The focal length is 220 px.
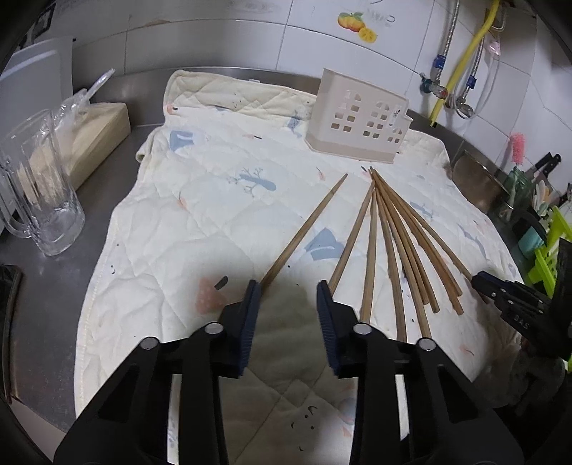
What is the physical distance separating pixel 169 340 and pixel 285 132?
37.7cm

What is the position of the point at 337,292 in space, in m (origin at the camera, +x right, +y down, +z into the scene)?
(0.041, 0.051, 0.175)

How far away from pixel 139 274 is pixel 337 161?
1.060ft

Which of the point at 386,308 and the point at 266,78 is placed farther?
the point at 266,78

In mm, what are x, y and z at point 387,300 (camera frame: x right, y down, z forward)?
(90, 62, 178)

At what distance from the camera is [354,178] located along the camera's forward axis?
12.53 inches

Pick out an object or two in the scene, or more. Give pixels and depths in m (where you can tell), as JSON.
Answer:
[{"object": "quilted cloth", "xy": [215, 200], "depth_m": 0.220}, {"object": "green rack", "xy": [551, 250]}, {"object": "beige slotted utensil holder", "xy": [358, 125], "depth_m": 0.326}, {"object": "glass mug", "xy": [39, 186]}, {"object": "plastic bag", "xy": [97, 132]}]

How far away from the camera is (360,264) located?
202 millimetres

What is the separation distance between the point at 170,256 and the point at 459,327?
0.947 ft

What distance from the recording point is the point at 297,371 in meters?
0.124

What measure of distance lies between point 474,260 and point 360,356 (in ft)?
1.044

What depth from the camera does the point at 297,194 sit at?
258mm

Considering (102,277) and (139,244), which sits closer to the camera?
(102,277)

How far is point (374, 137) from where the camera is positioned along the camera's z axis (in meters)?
0.351

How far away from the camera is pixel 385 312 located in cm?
16.9

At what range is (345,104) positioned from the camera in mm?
297

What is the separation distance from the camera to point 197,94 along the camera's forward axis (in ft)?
1.078

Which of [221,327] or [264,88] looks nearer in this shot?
[221,327]
